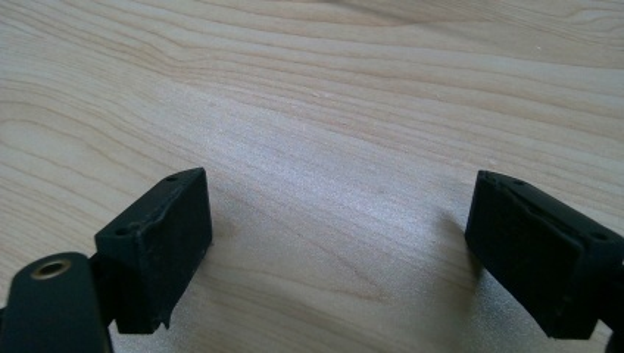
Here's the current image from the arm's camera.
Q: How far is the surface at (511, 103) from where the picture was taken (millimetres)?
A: Roughly 125 millimetres
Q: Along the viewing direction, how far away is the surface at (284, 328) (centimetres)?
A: Roughly 9.0 centimetres
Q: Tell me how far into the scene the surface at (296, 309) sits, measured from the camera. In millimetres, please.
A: Roughly 92 millimetres
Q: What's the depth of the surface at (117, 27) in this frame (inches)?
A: Roughly 5.7 inches
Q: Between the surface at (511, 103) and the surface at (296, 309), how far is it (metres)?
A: Roughly 0.112 metres
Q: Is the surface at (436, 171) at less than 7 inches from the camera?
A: Yes
